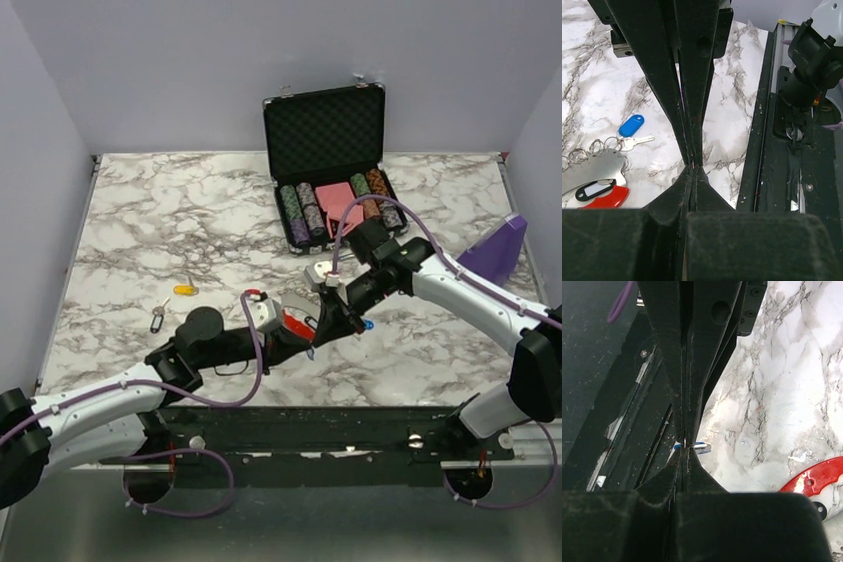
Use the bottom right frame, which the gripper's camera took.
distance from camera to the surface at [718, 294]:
9.1 centimetres
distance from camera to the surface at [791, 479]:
27.5 centimetres
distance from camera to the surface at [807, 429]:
29.0 centimetres
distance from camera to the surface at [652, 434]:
33.2 centimetres
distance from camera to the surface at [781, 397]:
30.7 centimetres
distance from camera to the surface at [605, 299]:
42.0 centimetres
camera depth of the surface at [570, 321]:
42.4 centimetres
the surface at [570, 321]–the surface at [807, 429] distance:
45.0 centimetres
